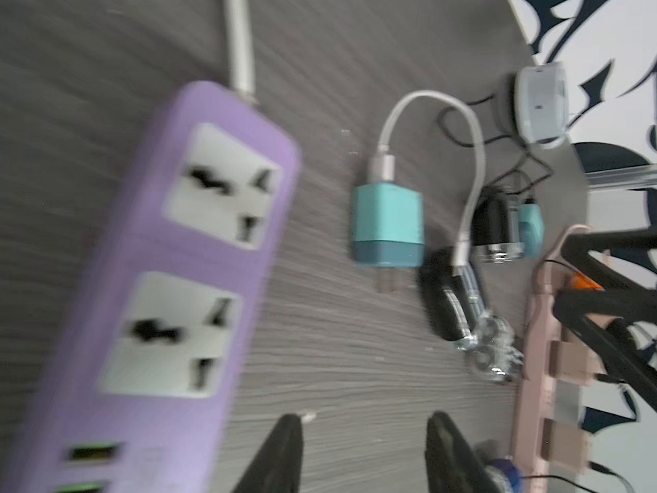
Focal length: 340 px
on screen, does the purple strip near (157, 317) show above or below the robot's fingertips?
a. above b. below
a.
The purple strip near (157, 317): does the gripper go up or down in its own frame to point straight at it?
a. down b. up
b.
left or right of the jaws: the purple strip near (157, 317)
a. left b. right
a.
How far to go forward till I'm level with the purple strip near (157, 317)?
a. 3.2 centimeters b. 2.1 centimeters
b.
